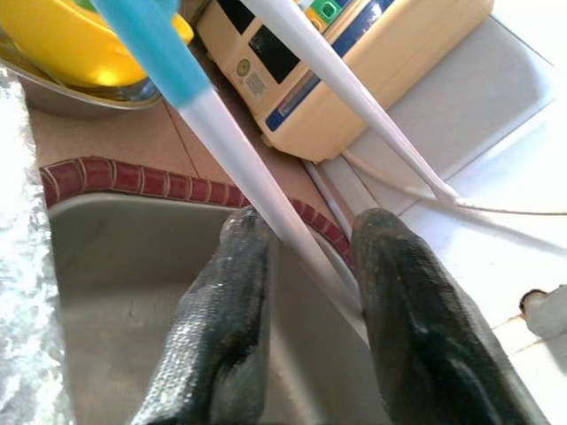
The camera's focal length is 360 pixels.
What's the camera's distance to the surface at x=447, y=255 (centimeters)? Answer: The depth is 40.9 centimeters.
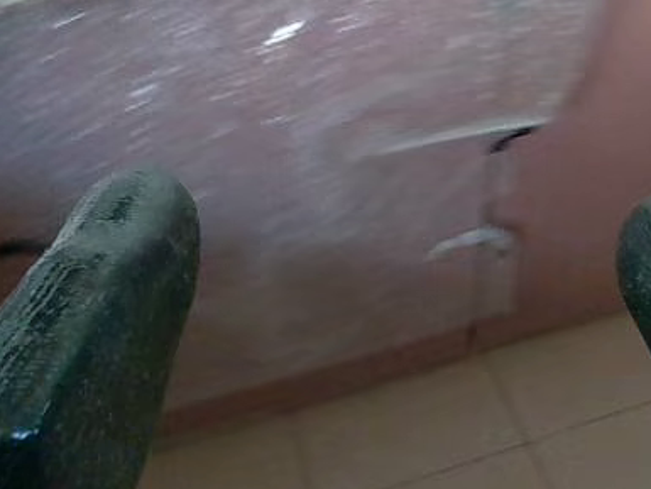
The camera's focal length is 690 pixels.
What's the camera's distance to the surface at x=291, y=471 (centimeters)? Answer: The depth is 92.1 centimeters.
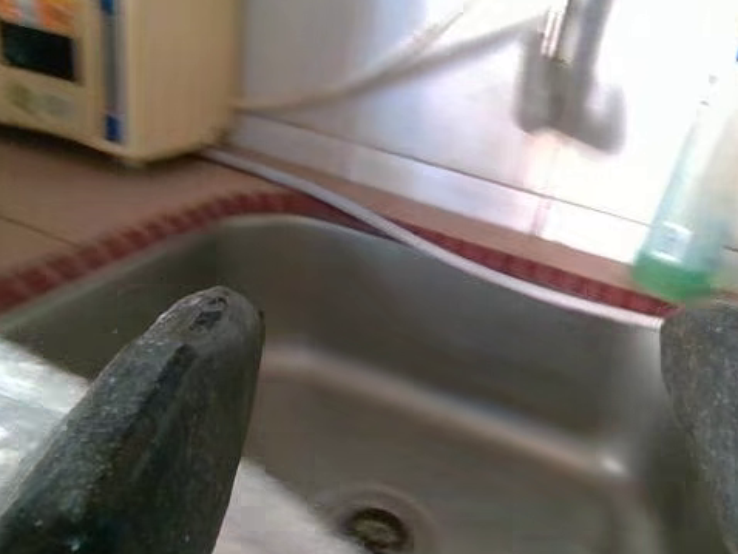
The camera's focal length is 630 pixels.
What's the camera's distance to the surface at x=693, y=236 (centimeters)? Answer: The depth is 43.9 centimeters.
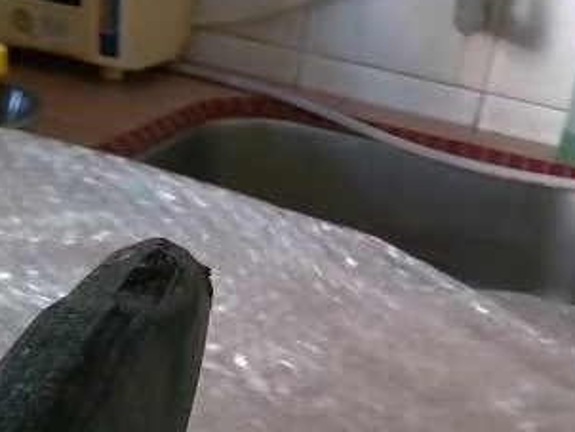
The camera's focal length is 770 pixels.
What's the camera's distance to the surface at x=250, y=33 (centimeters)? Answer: The depth is 79.3 centimeters.
